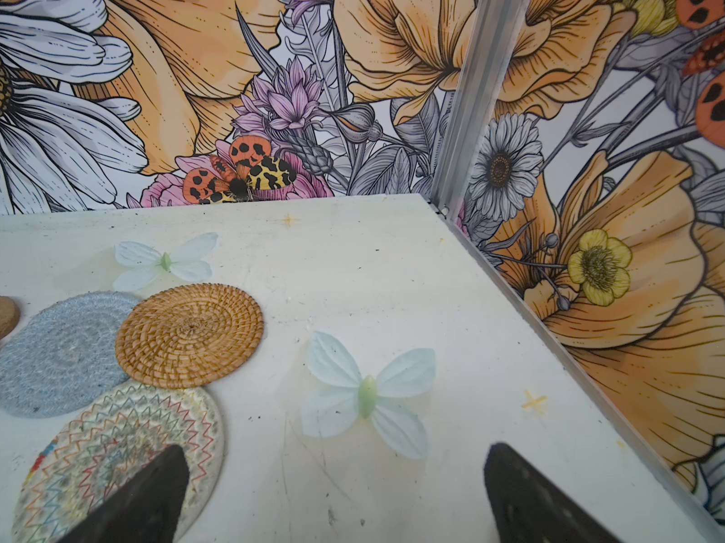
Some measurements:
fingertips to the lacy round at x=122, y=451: 164 mm.
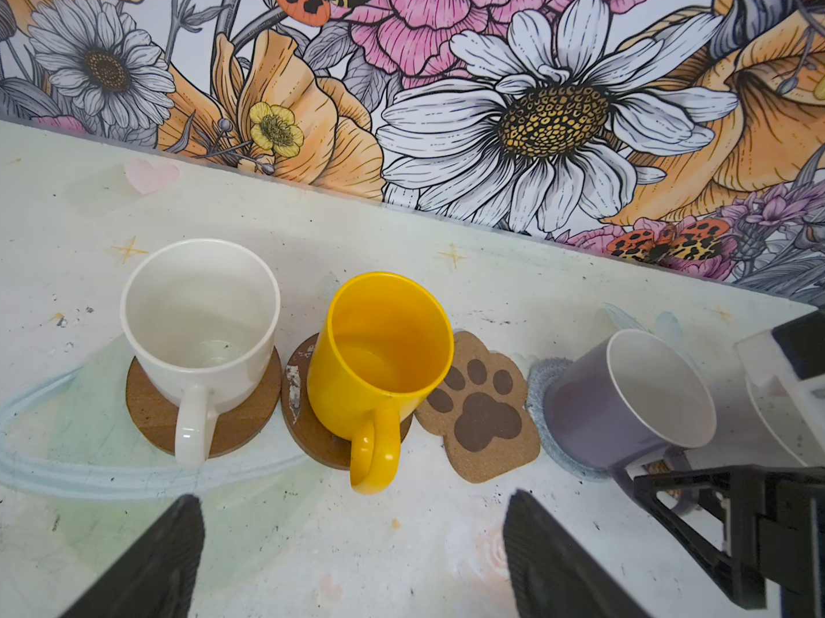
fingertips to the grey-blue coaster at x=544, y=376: 339 mm.
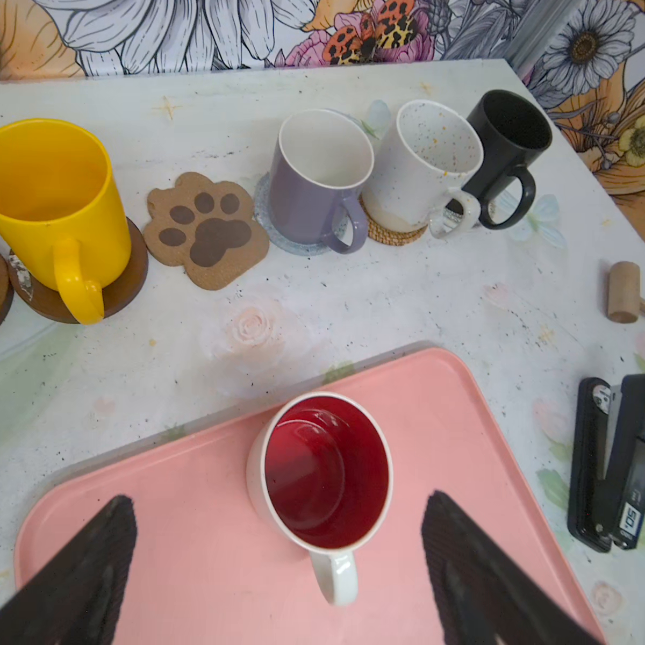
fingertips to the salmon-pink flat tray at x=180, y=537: 205 mm.
